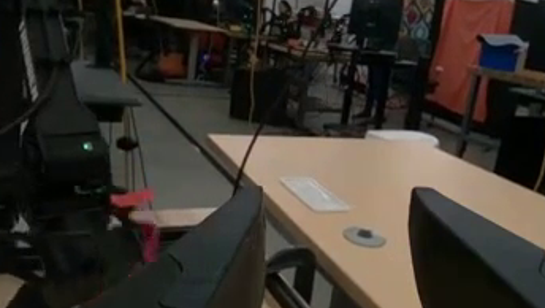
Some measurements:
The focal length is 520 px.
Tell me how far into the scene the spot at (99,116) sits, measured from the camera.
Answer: 118 centimeters.
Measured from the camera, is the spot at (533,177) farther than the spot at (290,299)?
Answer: Yes.
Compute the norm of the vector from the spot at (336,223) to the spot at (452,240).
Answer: 85 centimeters.
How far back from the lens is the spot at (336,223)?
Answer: 92 centimeters.
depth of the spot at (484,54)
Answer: 348 centimeters.
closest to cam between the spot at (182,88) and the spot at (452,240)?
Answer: The spot at (452,240).
